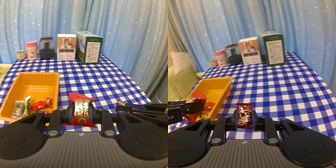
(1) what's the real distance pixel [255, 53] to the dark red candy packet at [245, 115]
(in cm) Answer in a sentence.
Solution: I'd say 59.1 cm.
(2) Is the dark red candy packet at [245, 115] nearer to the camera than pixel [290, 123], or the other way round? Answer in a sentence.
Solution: That would be pixel [290, 123].
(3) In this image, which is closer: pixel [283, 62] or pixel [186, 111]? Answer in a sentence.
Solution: Pixel [186, 111] is in front.
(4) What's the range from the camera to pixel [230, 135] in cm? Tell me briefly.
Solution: About 29.0 cm from the camera.
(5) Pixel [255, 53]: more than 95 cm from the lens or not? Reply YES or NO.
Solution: NO
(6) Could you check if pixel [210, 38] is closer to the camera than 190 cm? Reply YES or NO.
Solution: YES
